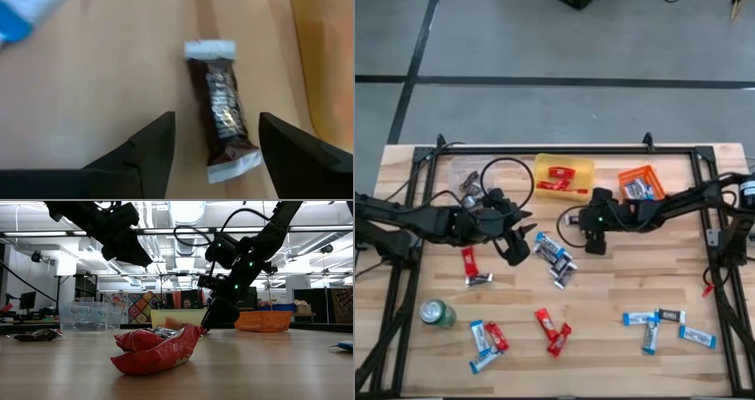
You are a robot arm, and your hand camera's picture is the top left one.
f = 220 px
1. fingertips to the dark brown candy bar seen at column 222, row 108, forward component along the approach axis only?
Close to 8 mm.
